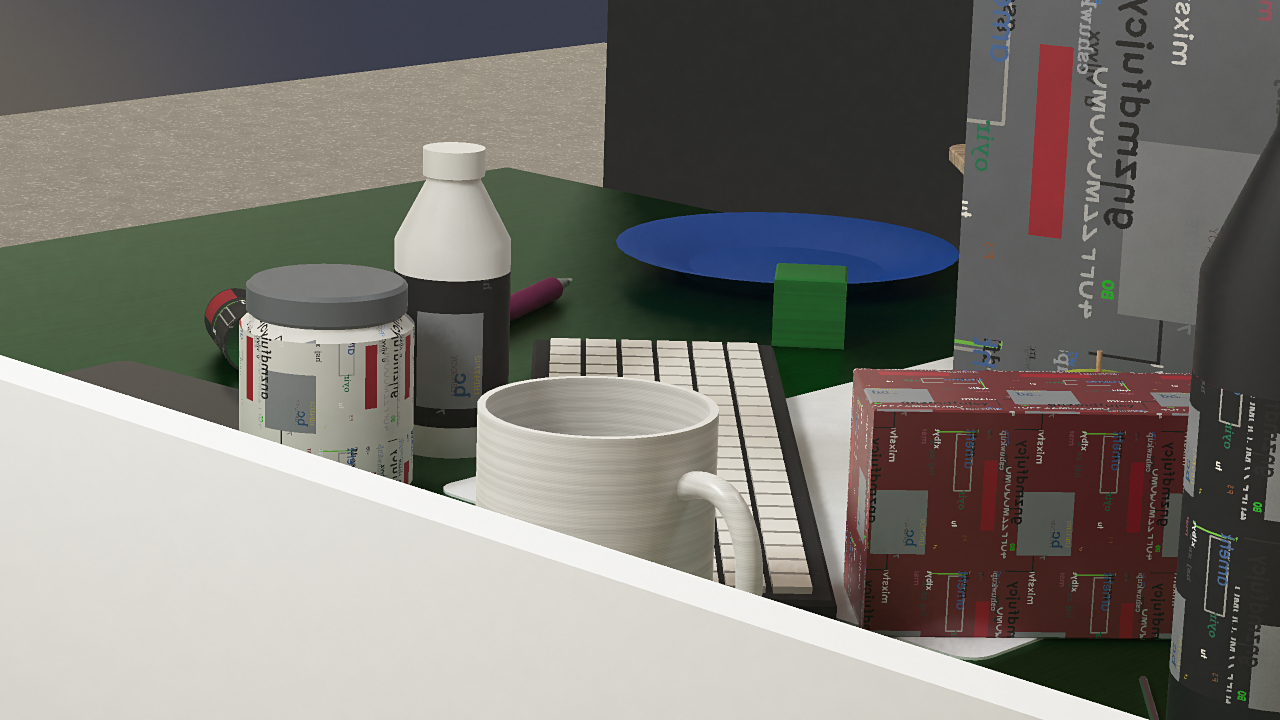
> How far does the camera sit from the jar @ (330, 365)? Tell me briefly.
About 1.36 m.
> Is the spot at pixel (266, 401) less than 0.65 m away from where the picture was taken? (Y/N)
N.
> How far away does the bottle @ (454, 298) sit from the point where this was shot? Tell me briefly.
Looks like 1.45 m.
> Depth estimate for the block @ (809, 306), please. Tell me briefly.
1.70 m from the camera.
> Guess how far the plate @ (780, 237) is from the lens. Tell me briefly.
Somewhere near 1.96 m.
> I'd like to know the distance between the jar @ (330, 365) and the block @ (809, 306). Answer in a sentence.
That's roughly 0.41 m.
